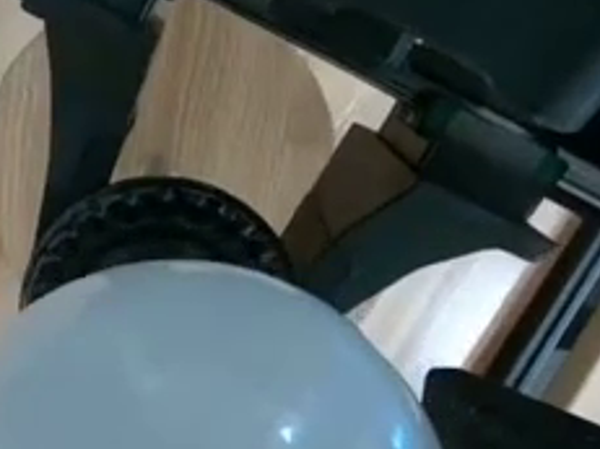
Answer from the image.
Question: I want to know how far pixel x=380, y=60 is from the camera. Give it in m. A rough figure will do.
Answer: 0.18 metres.

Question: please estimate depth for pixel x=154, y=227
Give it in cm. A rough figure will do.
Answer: 16 centimetres.

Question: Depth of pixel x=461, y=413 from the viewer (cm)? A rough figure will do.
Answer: 10 centimetres.

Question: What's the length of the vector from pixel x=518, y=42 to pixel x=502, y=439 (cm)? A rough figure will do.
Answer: 5 centimetres.

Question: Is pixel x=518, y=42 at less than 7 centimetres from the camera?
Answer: No.

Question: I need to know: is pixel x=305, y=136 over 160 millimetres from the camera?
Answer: Yes.

